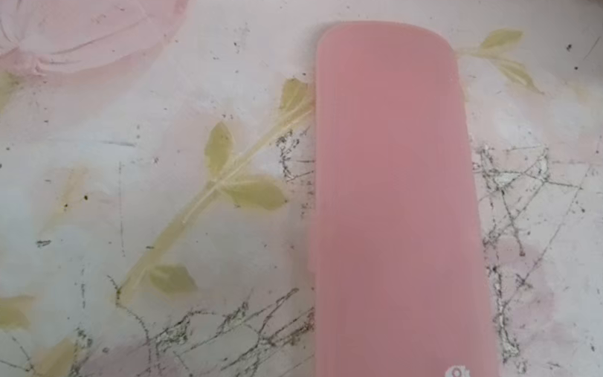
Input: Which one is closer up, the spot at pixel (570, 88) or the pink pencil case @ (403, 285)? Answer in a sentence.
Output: Comparing the spot at pixel (570, 88) and the pink pencil case @ (403, 285), the smaller distance from the camera belongs to the pink pencil case @ (403, 285).
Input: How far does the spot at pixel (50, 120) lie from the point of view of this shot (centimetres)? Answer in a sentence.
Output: The spot at pixel (50, 120) lies at roughly 24.2 cm from the camera.
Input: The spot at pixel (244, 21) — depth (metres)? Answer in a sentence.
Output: Relative to the camera, the spot at pixel (244, 21) sits at a depth of 0.268 m.
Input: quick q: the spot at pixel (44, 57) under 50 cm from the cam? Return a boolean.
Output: True
